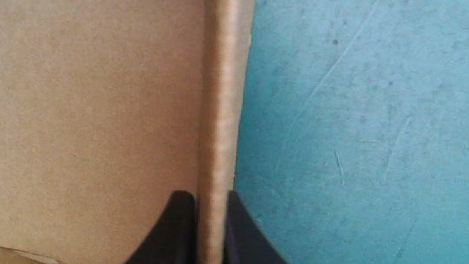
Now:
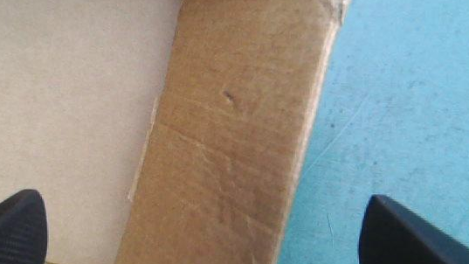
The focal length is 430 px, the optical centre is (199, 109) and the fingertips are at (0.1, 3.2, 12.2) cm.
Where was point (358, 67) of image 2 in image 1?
out of view
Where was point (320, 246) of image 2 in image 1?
[328, 188]
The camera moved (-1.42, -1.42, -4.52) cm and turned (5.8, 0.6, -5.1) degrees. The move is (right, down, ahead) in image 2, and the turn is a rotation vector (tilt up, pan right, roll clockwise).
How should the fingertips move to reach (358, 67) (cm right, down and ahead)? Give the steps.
Same point in image 1: out of view, so can't triangulate
Depth by eye ≈ 24.1 cm
Right of the camera = (x − centre x) × depth ÷ focal length = (358 − 199) × 24.1 ÷ 430 = 8.9 cm
Down from the camera = (y − centre y) × depth ÷ focal length = (67 − 109) × 24.1 ÷ 430 = -2.4 cm
Offset = (right, down, depth) − fingertips = (8.9, -2.4, 24.1) − (0.1, 3.2, 12.2) = (8.8, -5.6, 11.9) cm
Would the fingertips close on that exact spot? no
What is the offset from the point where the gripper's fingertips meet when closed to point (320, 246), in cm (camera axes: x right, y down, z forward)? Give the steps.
Same point in image 1: (328, 188)
Lens distortion: small
Corrected for the turn = (328, 188) rotated by (-5.8, -0.6, 5.1) degrees = (317, 245)
Shift in x = 317 − 320 = -3 px, too small to triangulate
Depth by eye ≈ 24.8 cm
Right of the camera = (x − centre x) × depth ÷ focal length = (320 − 199) × 24.8 ÷ 430 = 7.0 cm
Down from the camera = (y − centre y) × depth ÷ focal length = (246 − 109) × 24.8 ÷ 430 = 7.9 cm
Offset = (right, down, depth) − fingertips = (7.0, 7.9, 24.8) − (0.1, 3.2, 12.2) = (6.9, 4.7, 12.6) cm
Would the fingertips close on that exact spot? no
